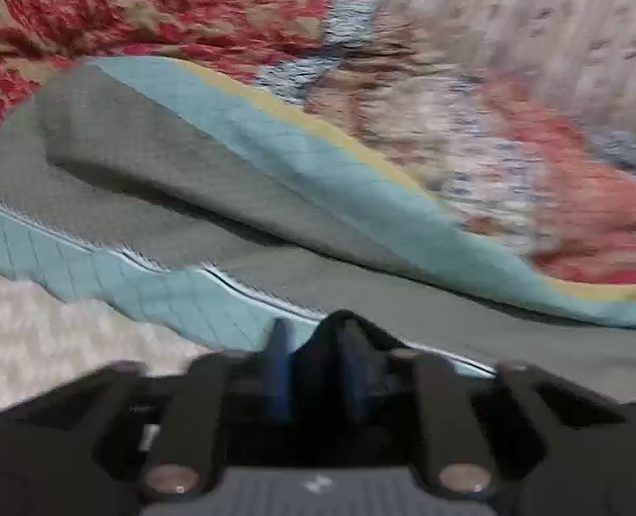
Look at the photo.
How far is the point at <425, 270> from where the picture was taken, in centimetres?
56.3 cm
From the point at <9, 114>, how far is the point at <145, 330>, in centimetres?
32.7 cm
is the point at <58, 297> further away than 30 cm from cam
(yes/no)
yes
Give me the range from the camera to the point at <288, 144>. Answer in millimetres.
551 mm
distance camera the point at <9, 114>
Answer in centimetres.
48.5 cm
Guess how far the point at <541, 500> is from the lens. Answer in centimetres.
5.5 cm
